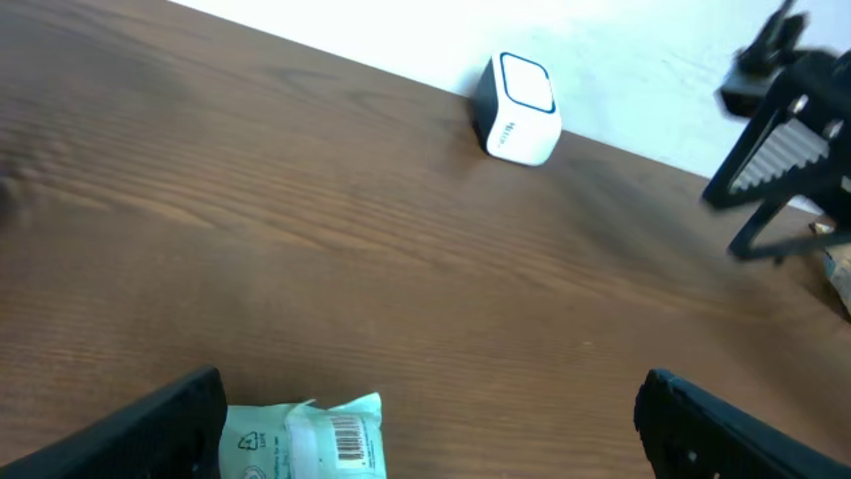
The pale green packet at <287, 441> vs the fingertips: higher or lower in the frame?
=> Lower
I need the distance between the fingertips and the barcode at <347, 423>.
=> 13.1 centimeters
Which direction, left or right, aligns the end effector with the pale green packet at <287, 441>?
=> Left
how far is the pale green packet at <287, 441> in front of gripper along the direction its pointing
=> 6.0 centimeters
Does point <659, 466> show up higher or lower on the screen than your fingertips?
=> Lower
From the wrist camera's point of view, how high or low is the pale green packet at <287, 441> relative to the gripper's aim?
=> Down 9.1 centimeters
